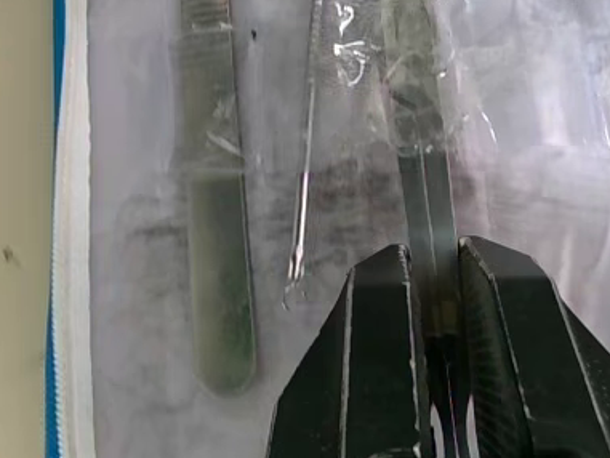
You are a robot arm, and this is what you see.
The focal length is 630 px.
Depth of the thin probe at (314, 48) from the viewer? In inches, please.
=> 4.7 inches
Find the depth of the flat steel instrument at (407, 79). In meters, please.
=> 0.115 meters
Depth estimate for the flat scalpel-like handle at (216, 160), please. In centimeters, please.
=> 11.8 centimeters
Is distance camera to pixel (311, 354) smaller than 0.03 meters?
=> nope
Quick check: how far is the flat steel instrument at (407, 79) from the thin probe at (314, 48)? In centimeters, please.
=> 1.9 centimeters
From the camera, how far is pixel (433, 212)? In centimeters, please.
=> 10.8 centimeters
